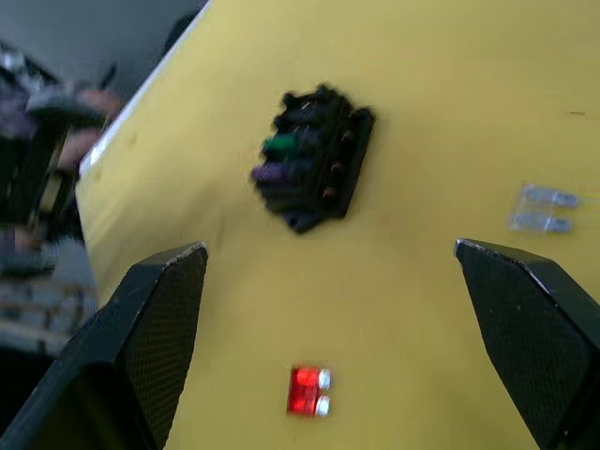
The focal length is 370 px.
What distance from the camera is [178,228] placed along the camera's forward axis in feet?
0.88

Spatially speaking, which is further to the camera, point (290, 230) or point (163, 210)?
point (163, 210)

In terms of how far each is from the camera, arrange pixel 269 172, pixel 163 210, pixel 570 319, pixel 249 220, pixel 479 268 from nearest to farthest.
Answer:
1. pixel 570 319
2. pixel 479 268
3. pixel 269 172
4. pixel 249 220
5. pixel 163 210

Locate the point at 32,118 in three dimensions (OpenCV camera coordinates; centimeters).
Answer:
(-15.2, -5.8, 20.8)

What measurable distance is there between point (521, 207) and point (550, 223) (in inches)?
0.45

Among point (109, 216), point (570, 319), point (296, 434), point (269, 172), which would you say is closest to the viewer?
point (570, 319)

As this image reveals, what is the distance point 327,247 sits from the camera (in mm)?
185

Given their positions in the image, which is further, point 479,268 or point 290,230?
point 290,230

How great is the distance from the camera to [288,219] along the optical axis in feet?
0.65

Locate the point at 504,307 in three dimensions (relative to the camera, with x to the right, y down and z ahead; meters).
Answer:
(0.044, 0.019, 0.079)

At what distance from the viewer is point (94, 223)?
37.4 cm

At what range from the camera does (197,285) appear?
3.67 inches

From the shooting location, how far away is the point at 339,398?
0.474ft

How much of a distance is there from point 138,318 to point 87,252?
34.0cm

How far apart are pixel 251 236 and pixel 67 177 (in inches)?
4.98

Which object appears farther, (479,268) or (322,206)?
(322,206)

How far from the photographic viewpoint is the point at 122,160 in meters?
0.41

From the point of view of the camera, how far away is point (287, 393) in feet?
0.52

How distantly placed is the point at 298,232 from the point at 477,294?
0.382 ft

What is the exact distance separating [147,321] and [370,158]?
6.01 inches

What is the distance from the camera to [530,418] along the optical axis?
0.07 m

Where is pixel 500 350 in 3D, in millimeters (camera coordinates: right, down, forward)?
(45, 29, 81)

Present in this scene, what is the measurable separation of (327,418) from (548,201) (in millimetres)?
117
